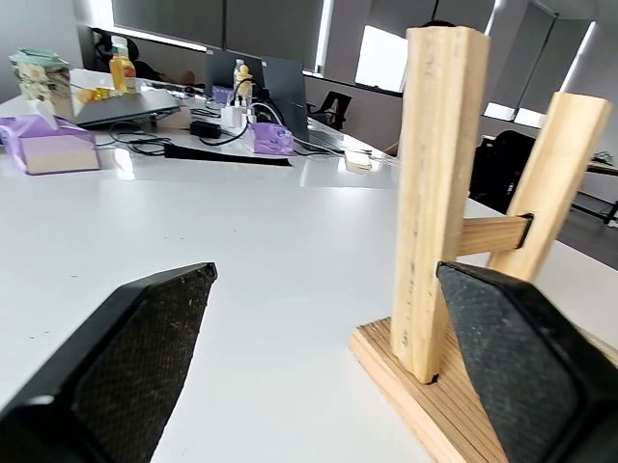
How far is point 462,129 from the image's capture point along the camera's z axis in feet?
0.473

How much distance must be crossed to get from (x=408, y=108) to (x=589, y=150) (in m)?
0.147

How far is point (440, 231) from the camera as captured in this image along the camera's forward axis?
16.6 centimetres

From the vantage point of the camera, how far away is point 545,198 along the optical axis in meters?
0.223

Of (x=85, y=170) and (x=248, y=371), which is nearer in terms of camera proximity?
(x=248, y=371)

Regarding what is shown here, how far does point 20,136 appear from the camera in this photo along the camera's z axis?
0.417 m

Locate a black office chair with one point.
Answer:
(335,101)

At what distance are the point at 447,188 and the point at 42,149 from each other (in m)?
0.570

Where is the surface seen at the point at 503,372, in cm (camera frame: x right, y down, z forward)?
(4.1, 2.7, 6.4)

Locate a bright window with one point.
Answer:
[380, 58]

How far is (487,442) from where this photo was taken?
7.37 inches

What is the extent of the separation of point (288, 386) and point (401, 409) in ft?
0.274

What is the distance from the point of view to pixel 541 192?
22.4 cm

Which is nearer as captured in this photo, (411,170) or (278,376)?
(411,170)

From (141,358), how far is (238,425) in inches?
6.29

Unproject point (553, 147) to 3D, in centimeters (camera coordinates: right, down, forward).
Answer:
(17.4, -7.6, 21.5)

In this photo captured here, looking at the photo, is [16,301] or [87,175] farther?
[87,175]

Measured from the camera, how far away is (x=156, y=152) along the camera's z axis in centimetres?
65.5

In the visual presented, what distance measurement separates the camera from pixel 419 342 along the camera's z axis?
20.3 centimetres
